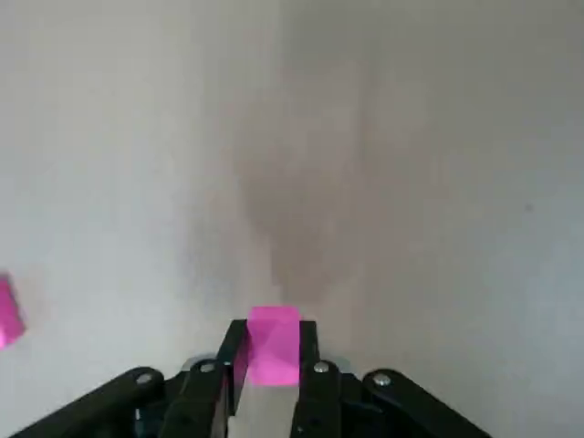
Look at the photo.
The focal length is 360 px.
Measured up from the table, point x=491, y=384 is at 0 mm.
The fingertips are 45 mm off the table.
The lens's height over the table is 185 mm.
